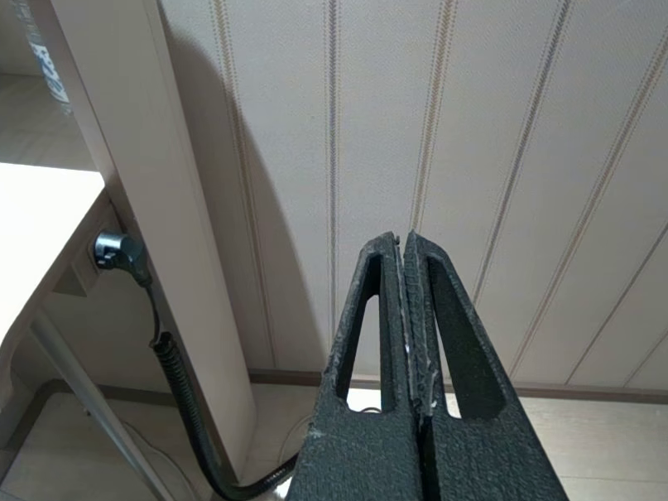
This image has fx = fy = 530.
Tell me how far into the scene the black hose near (186, 410) sits, measured from the camera.
(A) 68.0cm (B) 35.3cm
A
Quick one: depth of the surface at (268, 475)?
(A) 100.4cm (B) 39.2cm (C) 160.6cm (D) 62.7cm
A
i need the depth for the surface at (283, 397)
(A) 54.4cm (B) 26.1cm (C) 113.3cm
C
Could you check if the surface at (141, 470) is closer to the camera than 170cm?
(A) No (B) Yes
B
How much larger is the depth of the surface at (630, 427) than that of the surface at (641, 73)?
(A) 31.6cm (B) 70.5cm (C) 105.3cm (D) 47.2cm
D
What depth does the camera see the surface at (414, 62) at?
(A) 24.1cm (B) 60.7cm (C) 38.2cm
B
